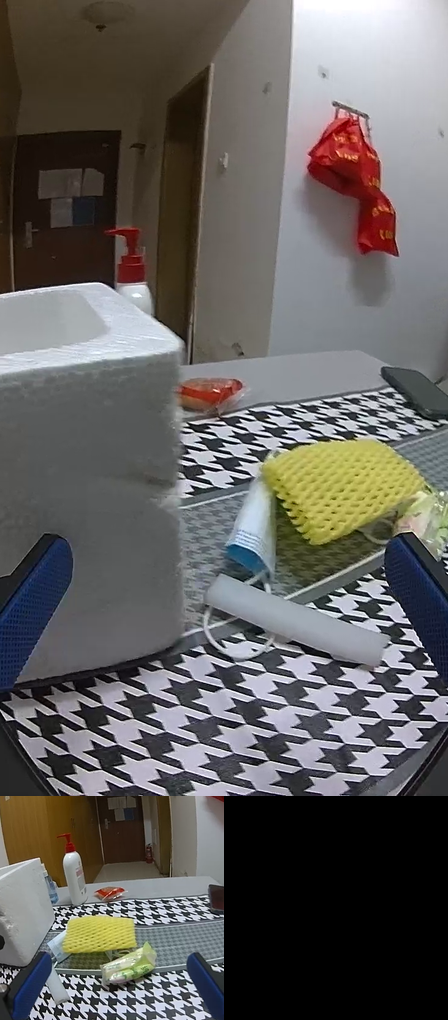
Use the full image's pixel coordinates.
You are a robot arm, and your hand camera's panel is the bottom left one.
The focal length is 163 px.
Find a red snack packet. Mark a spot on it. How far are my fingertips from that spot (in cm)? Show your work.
Where the fingertips would meet: pixel (120, 951), depth ≈ 12.9 cm
Red snack packet: pixel (109, 892), depth ≈ 43.8 cm
Ahead = object depth − fingertip depth = 43.8 − 12.9 = 30.9 cm
Right of the fingertips ≈ -2.7 cm
Down from the fingertips ≈ -7.4 cm
Total distance = √(ahead² + right² + down²) = √(30.9² + (-2.7)² + (-7.4)²) = 31.9 cm
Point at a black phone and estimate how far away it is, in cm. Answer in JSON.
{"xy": [223, 900], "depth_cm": 35.9}
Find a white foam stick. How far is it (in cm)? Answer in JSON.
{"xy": [58, 986], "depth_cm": 20.5}
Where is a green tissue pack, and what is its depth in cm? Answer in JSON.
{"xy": [129, 967], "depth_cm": 20.4}
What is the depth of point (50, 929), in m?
0.351
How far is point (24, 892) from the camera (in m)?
0.258
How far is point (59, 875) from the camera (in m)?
1.505
